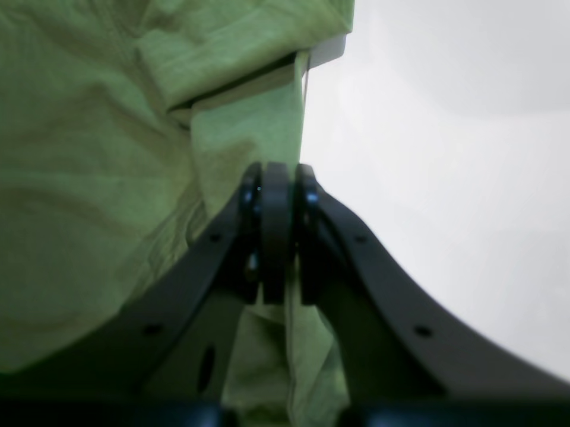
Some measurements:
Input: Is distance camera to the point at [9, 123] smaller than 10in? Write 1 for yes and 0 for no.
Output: 1
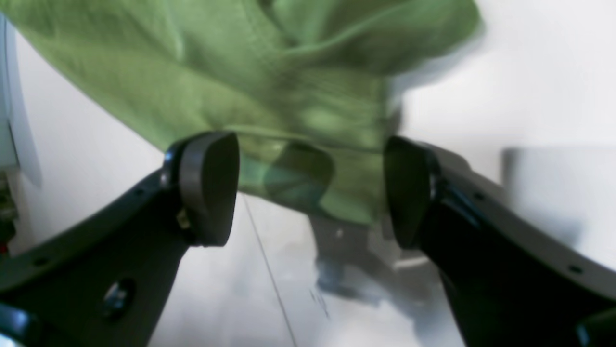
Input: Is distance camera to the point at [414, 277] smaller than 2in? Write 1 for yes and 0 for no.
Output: 0
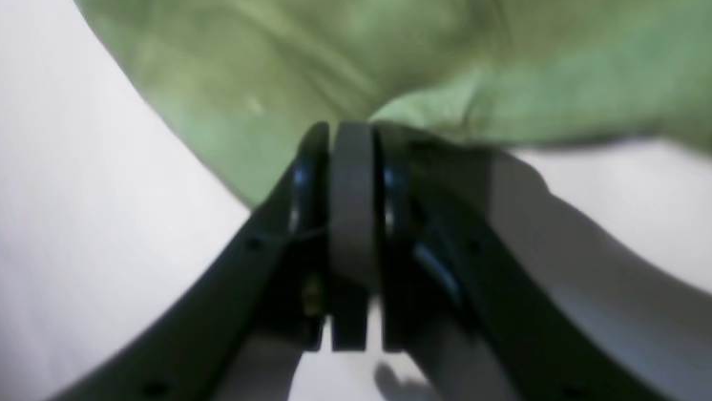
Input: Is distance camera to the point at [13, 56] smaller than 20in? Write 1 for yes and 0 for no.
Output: 1
